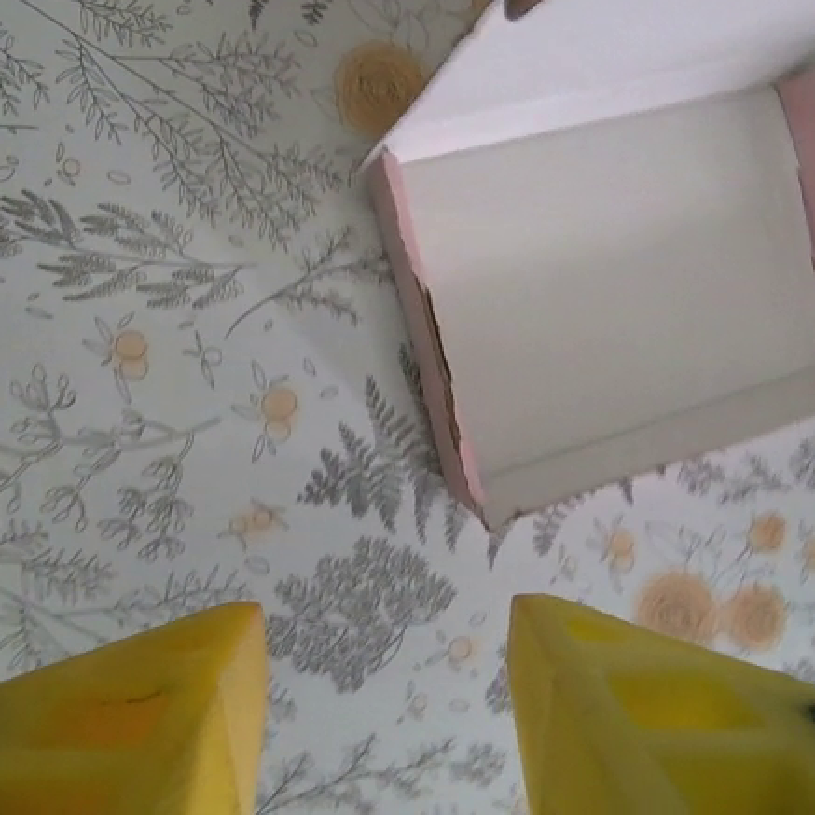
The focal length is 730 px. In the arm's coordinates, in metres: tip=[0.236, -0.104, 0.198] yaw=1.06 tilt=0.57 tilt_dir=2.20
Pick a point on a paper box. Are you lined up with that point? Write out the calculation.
Paper box: at (636, 217)
Going straight down, the gripper lands at: (261, 490)
Offset right in the image ≈ 0.160 m
Offset up in the image ≈ 0.111 m
Image right, in the arm's axes = (cos(yaw), sin(yaw)) = (cos(1.06), sin(1.06)) = (0.489, 0.872)
Image up, in the arm's axes = (-sin(yaw), cos(yaw)) = (-0.872, 0.489)
Move = offset right × image right + offset up × image up = 0.160 × (0.489, 0.872) + 0.111 × (-0.872, 0.489) = (-0.019, 0.194) m
New position = tip + move = (0.236, -0.104) + (-0.019, 0.194) = (0.217, 0.090) m
Distance to move = √((-0.019)² + 0.194²) = 0.195 m
Lined up (within 0.02 m)? 0.195 ≥ 0.02, so no
